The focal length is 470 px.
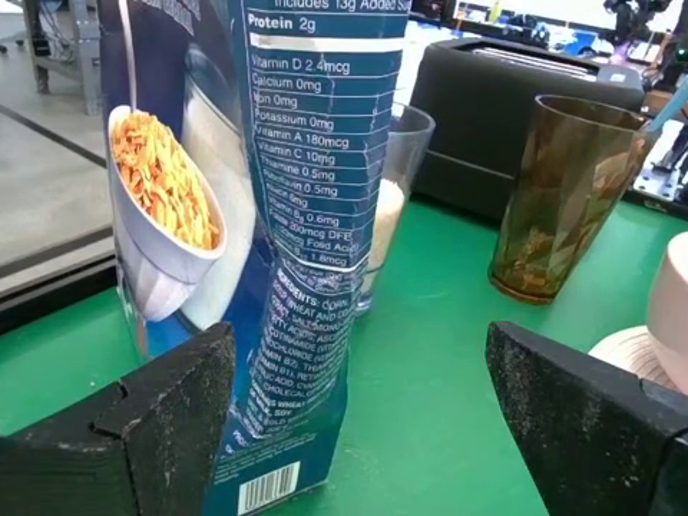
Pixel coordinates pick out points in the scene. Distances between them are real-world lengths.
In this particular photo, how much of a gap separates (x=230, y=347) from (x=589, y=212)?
0.342 m

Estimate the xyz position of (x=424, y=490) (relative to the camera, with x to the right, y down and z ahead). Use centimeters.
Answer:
(4.3, 12.4, 24.8)

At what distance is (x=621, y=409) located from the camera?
0.066 m

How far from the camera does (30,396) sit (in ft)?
0.837

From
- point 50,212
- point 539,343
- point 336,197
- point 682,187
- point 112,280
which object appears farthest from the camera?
point 50,212

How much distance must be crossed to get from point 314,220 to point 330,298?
26 millimetres

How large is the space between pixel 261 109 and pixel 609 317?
403 millimetres

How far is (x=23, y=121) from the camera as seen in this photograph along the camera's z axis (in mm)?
3237

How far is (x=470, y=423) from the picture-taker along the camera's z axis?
0.960 feet

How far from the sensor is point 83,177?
2.719 metres

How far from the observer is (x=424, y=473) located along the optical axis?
0.256 m

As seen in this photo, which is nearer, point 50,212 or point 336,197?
point 336,197

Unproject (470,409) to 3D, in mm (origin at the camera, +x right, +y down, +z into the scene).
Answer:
(81, 97, 302)

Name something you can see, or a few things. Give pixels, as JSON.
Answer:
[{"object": "blue cereal box", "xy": [251, 215]}]

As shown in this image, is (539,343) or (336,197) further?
(336,197)

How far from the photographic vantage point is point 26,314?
0.982 feet

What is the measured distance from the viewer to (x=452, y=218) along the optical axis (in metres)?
0.539

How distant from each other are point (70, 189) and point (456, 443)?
9.352ft
